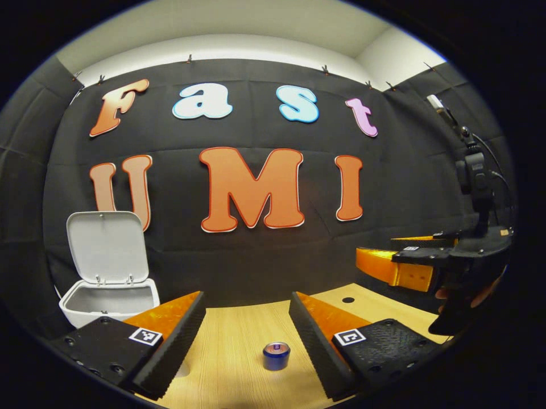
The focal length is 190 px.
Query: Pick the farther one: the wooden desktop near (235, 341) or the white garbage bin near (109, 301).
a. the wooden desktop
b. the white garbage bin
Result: a.
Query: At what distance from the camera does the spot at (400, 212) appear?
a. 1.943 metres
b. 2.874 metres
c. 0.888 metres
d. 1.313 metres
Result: c.
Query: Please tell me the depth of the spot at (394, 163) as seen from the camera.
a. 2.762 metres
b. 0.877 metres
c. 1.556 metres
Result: b.
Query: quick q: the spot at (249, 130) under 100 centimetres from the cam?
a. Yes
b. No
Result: a.
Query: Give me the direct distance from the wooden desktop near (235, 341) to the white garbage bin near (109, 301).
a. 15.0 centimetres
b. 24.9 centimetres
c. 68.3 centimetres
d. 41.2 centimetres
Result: d.
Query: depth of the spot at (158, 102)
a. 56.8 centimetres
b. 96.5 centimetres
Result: a.
